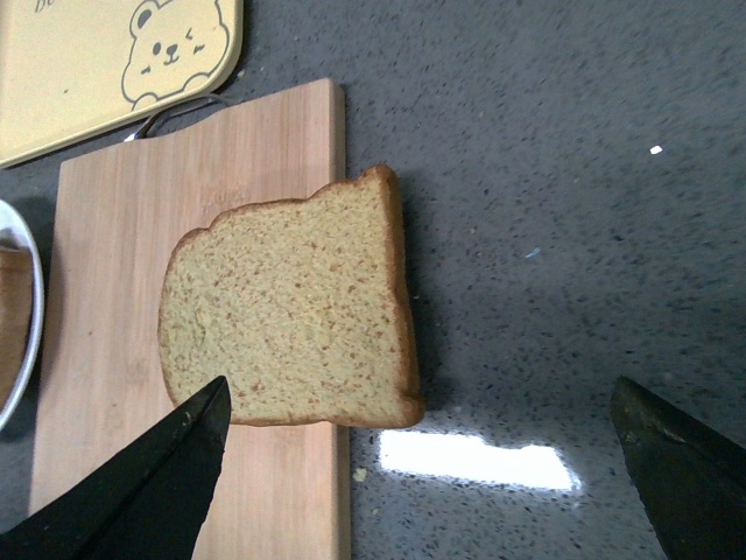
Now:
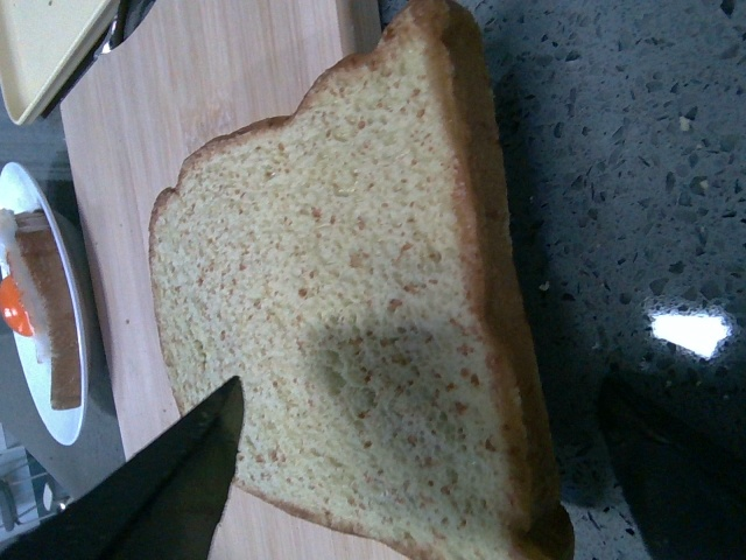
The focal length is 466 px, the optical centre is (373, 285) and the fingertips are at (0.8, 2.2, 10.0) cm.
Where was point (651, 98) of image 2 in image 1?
[461, 219]
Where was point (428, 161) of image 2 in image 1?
[376, 226]
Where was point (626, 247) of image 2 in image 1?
[451, 279]
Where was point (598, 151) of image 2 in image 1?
[442, 238]
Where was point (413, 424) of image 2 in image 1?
[354, 346]
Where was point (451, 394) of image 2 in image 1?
[375, 328]
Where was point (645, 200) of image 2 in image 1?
[459, 259]
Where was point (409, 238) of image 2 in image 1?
[363, 257]
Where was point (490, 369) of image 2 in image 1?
[395, 314]
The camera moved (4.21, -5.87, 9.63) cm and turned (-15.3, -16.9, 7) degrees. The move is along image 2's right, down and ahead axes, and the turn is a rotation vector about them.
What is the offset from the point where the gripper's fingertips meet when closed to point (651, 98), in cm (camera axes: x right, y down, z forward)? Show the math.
In image 1: (461, 219)
Lens distortion: small
With the camera's turn undone = (461, 219) rotated by (15.3, 16.9, -7) degrees = (613, 45)
Disparity in y = 45 − 98 = -53 px
Pixels from centre = 45 − 285 = -240 px
Depth = (focal length × move down − pixels from centre × move ahead) ÷ disparity = (466 × (-5.87) − (-240) × 9.63) ÷ (-53) = (-2735.42 − (-2311.2)) ÷ (-53) = -424.22 ÷ (-53) = 8.0 cm
Right of the camera = (x − centre x) × depth ÷ focal length = (651 − 373) × 8.0 ÷ 466 = 4.8 cm
Down from the camera = (y − centre y) × depth ÷ focal length = (98 − 285) × 8.0 ÷ 466 = -3.2 cm
Offset = (right, down, depth) − fingertips = (4.8, -3.2, 8.0) − (0.8, 2.2, 10.0) = (4.0, -5.4, -2.0) cm
Between the fingers? no
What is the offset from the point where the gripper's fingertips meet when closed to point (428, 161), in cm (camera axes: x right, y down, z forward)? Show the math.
In image 1: (376, 226)
Lens distortion: small
With the camera's turn undone = (376, 226) rotated by (15.3, 16.9, -7) degrees = (507, 76)
Disparity in y = 76 − 161 = -85 px
Pixels from centre = 76 − 285 = -209 px
Depth = (focal length × move down − pixels from centre × move ahead) ÷ disparity = (466 × (-5.87) − (-209) × 9.63) ÷ (-85) = (-2735.42 − (-2012.67)) ÷ (-85) = -722.75 ÷ (-85) = 8.5 cm
Right of the camera = (x − centre x) × depth ÷ focal length = (428 − 373) × 8.5 ÷ 466 = 1.0 cm
Down from the camera = (y − centre y) × depth ÷ focal length = (161 − 285) × 8.5 ÷ 466 = -2.3 cm
Offset = (right, down, depth) − fingertips = (1.0, -2.3, 8.5) − (0.8, 2.2, 10.0) = (0.2, -4.5, -1.5) cm
Between the fingers? no
